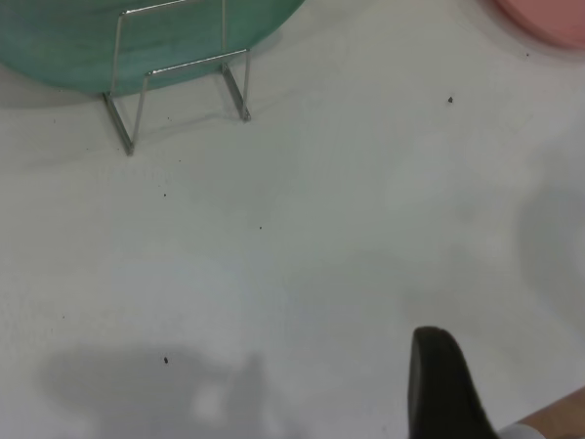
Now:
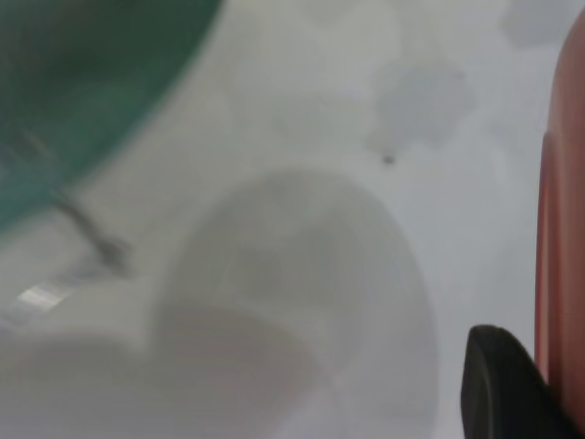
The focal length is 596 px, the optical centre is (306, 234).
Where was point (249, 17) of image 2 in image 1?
[357, 39]
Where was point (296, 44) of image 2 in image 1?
[381, 57]
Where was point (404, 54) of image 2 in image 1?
[446, 74]
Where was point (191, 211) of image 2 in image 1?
[303, 134]
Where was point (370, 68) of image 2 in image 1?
[423, 78]
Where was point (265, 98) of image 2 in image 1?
[357, 83]
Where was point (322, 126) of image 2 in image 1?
[387, 105]
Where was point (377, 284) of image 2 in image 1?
[401, 199]
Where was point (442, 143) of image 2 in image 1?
[460, 129]
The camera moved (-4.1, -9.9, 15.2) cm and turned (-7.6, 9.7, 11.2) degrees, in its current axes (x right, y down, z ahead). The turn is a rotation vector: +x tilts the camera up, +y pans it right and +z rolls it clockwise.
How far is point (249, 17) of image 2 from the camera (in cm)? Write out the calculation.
In image 1: (357, 39)
Lens distortion: small
Corrected for the turn = (357, 39) rotated by (7.6, -9.7, -11.2) degrees = (207, -51)
Disparity in y = -51 - 17 = -68 px
Pixels from centre = -51 - 234 = -285 px
Depth = (focal length * move down - pixels from centre * move ahead) / disparity = (596 * (-9.9) - (-285) * 15.2) / (-68) = (-5900.4 - (-4332)) / (-68) = -1568.4 / (-68) = 23.1 cm
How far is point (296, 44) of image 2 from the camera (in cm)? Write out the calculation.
In image 1: (381, 57)
Lens distortion: small
Corrected for the turn = (381, 57) rotated by (7.6, -9.7, -11.2) degrees = (236, -34)
Disparity in y = -34 - 44 = -78 px
Pixels from centre = -34 - 234 = -268 px
Depth = (focal length * move down - pixels from centre * move ahead) / disparity = (596 * (-9.9) - (-268) * 15.2) / (-78) = (-5900.4 - (-4073.6)) / (-78) = -1826.8 / (-78) = 23.4 cm
